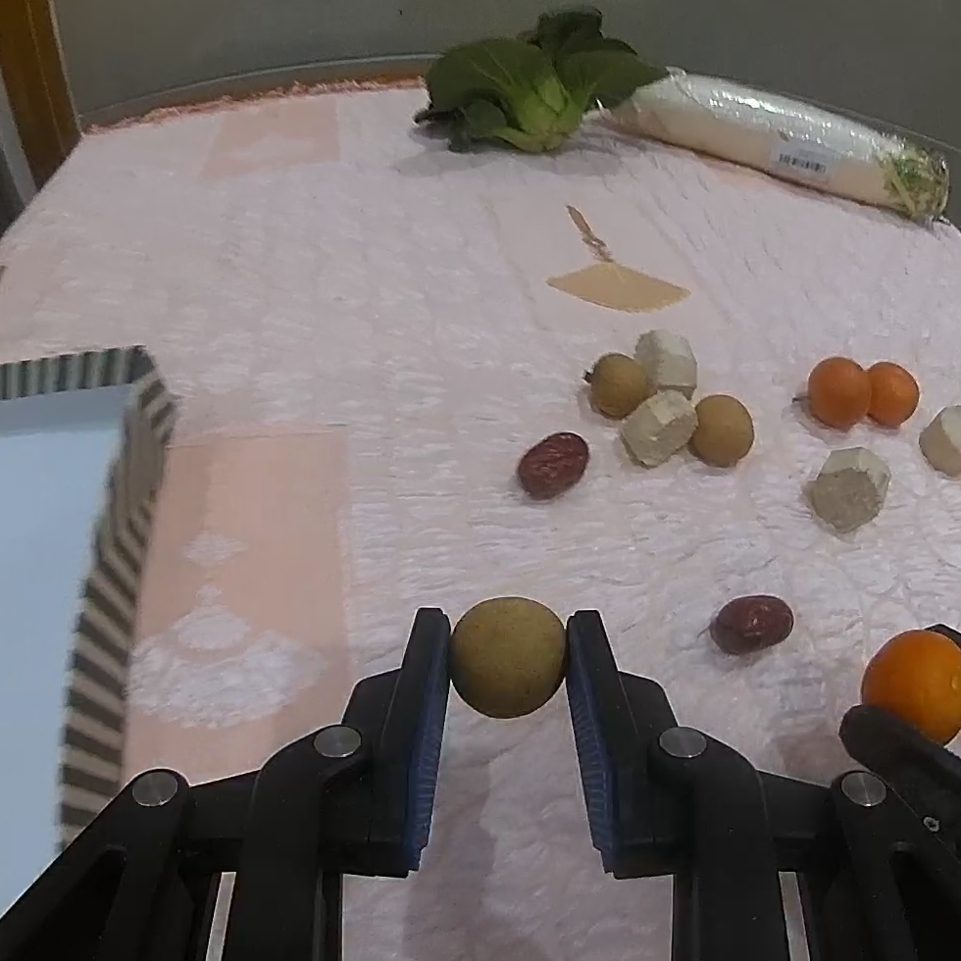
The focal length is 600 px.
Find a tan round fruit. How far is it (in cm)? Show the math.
Position in the image: (509, 645)
Endpoints: (507, 597), (507, 718)
Size in pixels = 718 − 597 = 121 px
Real size ≈ 2.4 cm
Depth = focal length × real size ÷ size in pixels = 600 × 2.4 ÷ 121 = 11.9 cm
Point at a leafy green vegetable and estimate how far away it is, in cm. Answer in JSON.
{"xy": [525, 92], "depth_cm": 35.1}
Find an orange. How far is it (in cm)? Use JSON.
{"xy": [917, 677], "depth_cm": 12.3}
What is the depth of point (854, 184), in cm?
39.7
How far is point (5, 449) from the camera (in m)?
0.206
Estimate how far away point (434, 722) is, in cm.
9.2
